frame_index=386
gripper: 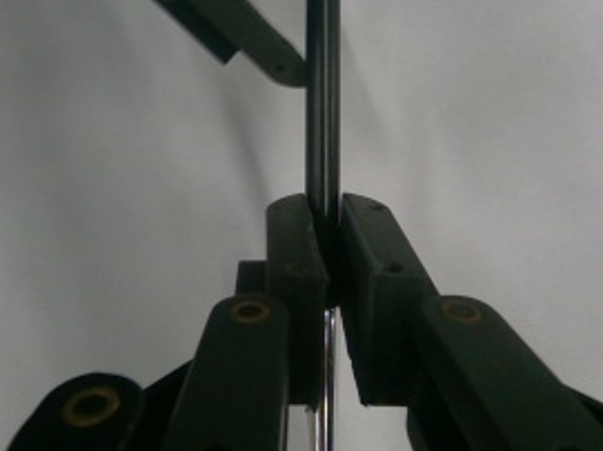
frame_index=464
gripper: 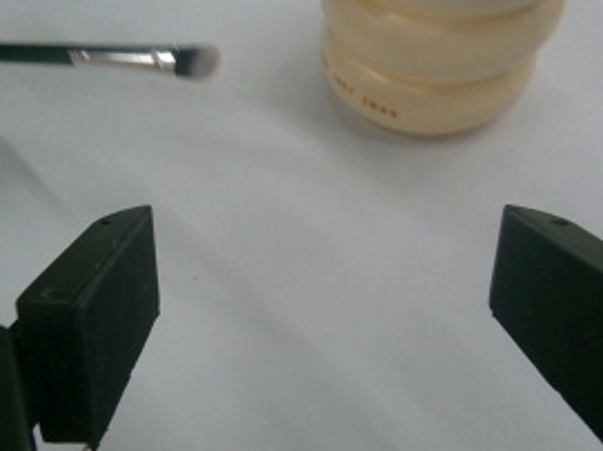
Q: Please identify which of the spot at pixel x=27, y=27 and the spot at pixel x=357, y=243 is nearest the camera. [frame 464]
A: The spot at pixel x=357, y=243
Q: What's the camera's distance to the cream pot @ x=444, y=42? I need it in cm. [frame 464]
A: About 18.4 cm
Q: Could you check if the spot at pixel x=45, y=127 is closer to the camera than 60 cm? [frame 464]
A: Yes
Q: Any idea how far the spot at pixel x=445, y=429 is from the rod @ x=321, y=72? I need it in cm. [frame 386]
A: About 6.2 cm
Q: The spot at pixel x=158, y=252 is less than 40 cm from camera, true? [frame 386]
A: Yes
